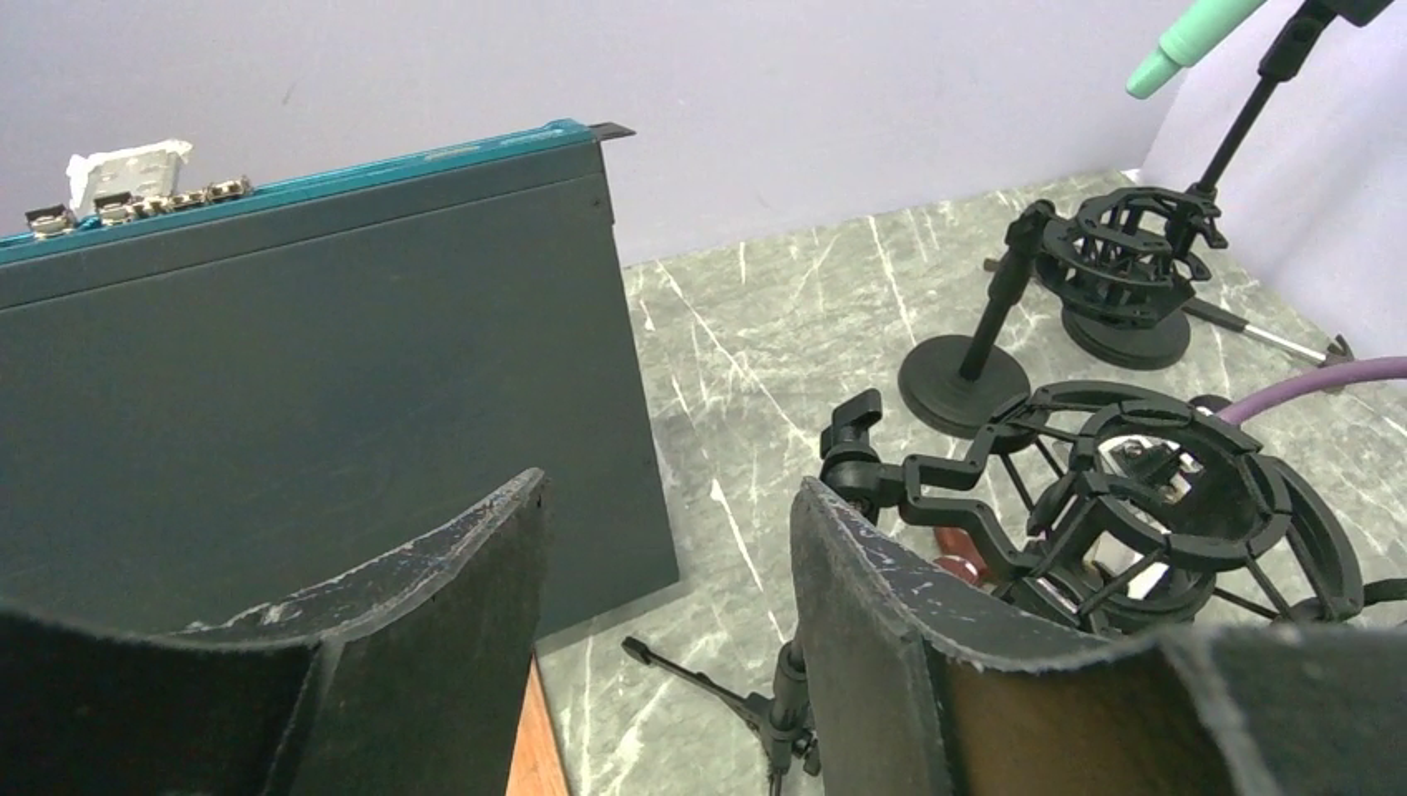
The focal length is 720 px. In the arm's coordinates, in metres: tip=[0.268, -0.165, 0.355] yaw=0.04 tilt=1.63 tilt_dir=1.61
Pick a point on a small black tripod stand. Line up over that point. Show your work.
Small black tripod stand: at (774, 717)
Spot straight below the gripper: below the image
Offset right in the image ~ 0.049 m
Offset up in the image ~ 0.041 m
Image right, in the arm's axes = (cos(yaw), sin(yaw)) = (cos(0.04), sin(0.04)) = (0.999, 0.040)
Image up, in the arm's axes = (-sin(yaw), cos(yaw)) = (-0.040, 0.999)
Move = offset right * image right + offset up * image up = 0.049 * (0.999, 0.040) + 0.041 * (-0.040, 0.999) = (0.047, 0.043) m
New position = tip + move = (0.268, -0.165) + (0.047, 0.043) = (0.315, -0.122) m
Distance to move = sqrt(0.047**2 + 0.043**2) = 0.064 m
Lined up before moving (within 0.02 m)? 0.064 >= 0.02, so no
